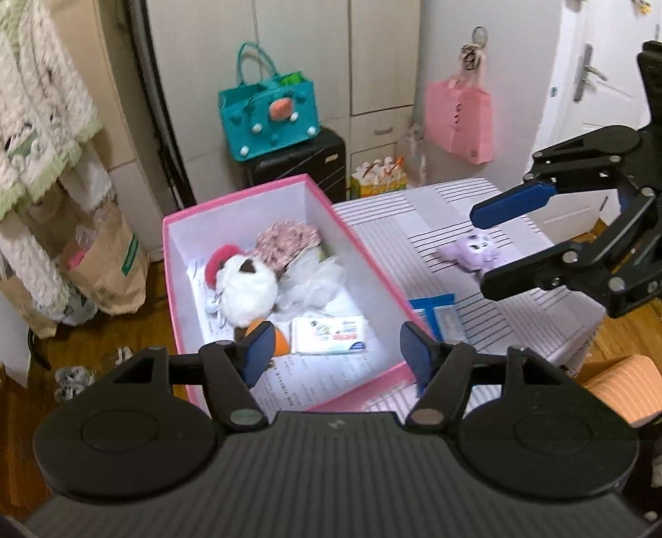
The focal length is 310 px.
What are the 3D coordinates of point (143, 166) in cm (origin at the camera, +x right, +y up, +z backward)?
(-72.9, 34.3, -98.5)

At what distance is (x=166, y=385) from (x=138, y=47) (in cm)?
122.6

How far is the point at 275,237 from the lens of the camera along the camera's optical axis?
395 mm

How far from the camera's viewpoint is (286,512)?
0.105 feet

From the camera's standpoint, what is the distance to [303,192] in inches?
16.31

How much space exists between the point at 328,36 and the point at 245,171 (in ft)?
1.853

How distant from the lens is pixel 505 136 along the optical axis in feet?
2.857

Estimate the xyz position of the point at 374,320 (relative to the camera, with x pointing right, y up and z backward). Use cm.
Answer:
(4.6, -7.3, -34.1)

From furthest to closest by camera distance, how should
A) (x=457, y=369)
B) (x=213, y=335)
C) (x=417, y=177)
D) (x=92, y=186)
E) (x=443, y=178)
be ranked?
(x=417, y=177) → (x=443, y=178) → (x=92, y=186) → (x=213, y=335) → (x=457, y=369)

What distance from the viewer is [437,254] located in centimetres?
44.5

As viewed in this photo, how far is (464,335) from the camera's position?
34.0 cm

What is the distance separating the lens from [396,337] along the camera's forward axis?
30.0 cm

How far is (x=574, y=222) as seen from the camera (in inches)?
48.94

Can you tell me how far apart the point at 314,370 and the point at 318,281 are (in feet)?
0.335

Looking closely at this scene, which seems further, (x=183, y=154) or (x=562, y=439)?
(x=183, y=154)

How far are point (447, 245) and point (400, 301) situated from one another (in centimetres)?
19.7

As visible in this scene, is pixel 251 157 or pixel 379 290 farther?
pixel 251 157

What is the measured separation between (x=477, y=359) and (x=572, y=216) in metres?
1.595

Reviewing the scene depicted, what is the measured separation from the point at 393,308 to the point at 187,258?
0.287 m

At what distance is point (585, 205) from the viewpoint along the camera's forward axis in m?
1.168

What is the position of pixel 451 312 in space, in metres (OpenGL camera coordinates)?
(0.145, -0.069, -0.358)

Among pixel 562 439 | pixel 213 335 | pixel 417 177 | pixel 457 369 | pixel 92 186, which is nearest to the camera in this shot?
pixel 562 439

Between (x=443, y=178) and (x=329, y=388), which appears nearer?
(x=329, y=388)
